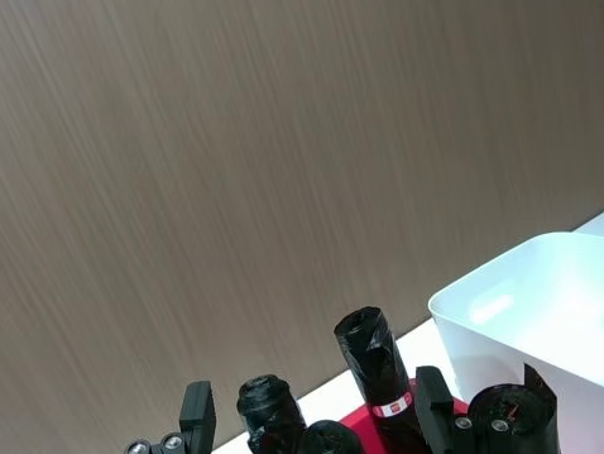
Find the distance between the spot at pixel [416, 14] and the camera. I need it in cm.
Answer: 61.2 centimetres
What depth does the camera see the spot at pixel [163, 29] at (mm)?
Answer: 490 millimetres
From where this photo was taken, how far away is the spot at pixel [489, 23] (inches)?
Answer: 26.0 inches
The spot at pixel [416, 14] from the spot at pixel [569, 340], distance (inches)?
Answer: 16.5 inches
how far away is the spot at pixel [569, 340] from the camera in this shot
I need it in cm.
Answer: 54.7 centimetres
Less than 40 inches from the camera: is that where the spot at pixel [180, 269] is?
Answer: yes
